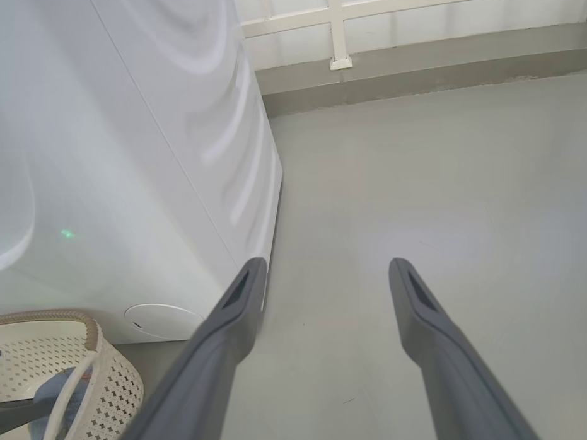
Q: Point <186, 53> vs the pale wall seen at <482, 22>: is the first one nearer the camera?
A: Yes.
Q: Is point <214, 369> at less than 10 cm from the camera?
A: Yes.
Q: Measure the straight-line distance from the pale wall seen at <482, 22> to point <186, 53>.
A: Around 977 mm.
